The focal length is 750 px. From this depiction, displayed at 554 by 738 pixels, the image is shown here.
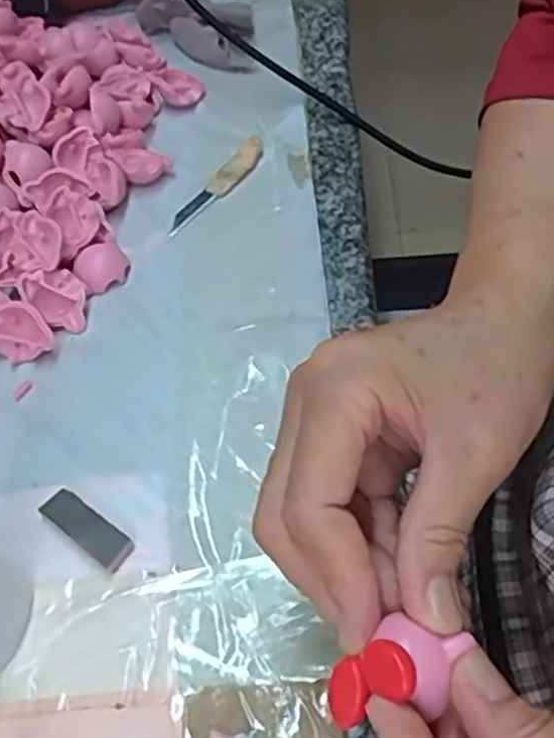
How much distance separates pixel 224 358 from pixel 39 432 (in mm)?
88

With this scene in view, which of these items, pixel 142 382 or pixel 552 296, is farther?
pixel 142 382

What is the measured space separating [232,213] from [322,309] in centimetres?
9.3

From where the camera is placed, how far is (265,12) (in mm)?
563

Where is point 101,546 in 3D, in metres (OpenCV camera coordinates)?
(-0.069, 0.069, 0.303)

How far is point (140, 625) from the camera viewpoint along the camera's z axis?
0.935 feet

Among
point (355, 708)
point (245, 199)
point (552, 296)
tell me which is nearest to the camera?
point (355, 708)

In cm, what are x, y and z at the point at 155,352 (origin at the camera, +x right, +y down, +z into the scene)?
(-5.9, -0.8, 36.7)

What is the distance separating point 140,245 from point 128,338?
0.066 meters

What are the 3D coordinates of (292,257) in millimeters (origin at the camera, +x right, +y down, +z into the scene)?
(9, -60, 400)

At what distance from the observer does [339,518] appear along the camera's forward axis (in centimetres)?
21.2

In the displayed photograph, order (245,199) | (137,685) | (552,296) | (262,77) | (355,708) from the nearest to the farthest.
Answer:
(355,708) → (552,296) → (137,685) → (245,199) → (262,77)

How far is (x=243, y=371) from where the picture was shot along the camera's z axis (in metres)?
0.351

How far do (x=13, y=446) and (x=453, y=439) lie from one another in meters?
0.209

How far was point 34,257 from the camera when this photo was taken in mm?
385

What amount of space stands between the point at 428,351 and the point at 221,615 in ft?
0.433

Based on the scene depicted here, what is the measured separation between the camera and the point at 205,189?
0.435m

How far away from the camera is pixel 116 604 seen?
291mm

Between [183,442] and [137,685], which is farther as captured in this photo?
[183,442]

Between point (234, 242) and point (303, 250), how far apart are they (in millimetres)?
40

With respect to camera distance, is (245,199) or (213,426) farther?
(245,199)

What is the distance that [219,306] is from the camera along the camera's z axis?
1.249 feet

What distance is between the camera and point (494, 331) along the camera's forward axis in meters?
0.231
